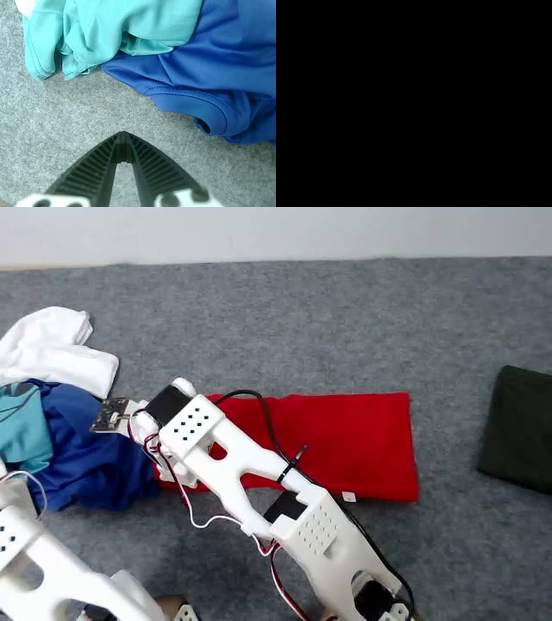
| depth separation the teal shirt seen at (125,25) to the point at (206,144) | 3.8 cm |
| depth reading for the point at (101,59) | 18.7 cm |
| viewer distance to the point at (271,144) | 19.2 cm |
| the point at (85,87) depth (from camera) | 23.0 cm |
